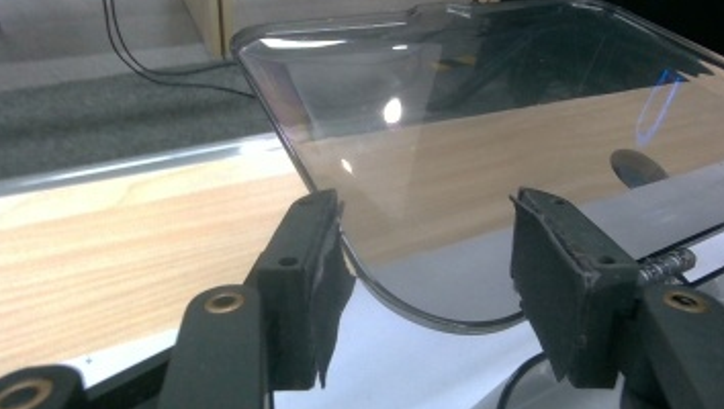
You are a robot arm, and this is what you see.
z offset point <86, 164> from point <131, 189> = 79.7 centimeters.
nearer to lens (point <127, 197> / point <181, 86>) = Point <127, 197>.
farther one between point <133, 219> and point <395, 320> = Point <133, 219>.
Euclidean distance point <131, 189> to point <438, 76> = 18.2 centimeters.
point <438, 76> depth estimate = 26.5 centimeters.
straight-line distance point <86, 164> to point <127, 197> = 95.0 centimeters.
